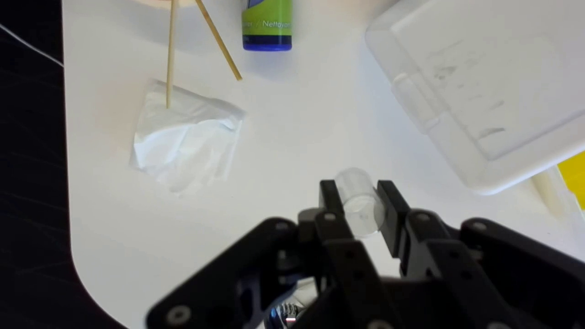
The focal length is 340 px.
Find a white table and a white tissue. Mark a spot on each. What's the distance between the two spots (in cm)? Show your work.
White table: pixel (284, 145), depth ≈ 40.5 cm
White tissue: pixel (187, 132), depth ≈ 38.8 cm
Offset across the image ≈ 11.2 cm
Depth offset = 40.5 − 38.8 = 1.7 cm
Total distance = √(offset across the image² + depth offset²) = √(11.2² + 1.7²) = 11.3 cm
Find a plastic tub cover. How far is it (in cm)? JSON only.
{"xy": [502, 91], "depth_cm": 30.1}
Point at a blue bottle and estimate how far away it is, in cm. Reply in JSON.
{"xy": [268, 32], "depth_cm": 31.6}
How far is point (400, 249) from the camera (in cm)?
13.5
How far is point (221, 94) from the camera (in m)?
0.39
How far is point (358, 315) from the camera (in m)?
0.07
